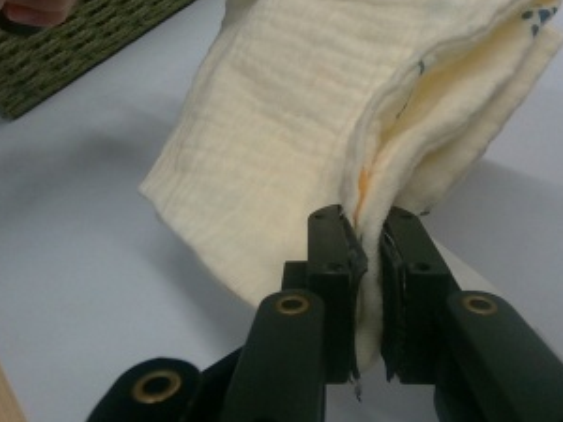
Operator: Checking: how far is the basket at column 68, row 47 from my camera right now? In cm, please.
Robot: Roughly 36 centimetres.
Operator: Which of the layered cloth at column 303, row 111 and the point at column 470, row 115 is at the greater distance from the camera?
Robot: The layered cloth at column 303, row 111 is further.
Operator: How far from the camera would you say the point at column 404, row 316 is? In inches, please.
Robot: Depth: 3 inches.
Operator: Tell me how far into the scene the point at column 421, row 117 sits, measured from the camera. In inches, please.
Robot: 4 inches or so.
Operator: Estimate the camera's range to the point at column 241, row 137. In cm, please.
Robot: Looks like 15 centimetres.
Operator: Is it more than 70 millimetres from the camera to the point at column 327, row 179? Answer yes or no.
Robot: yes
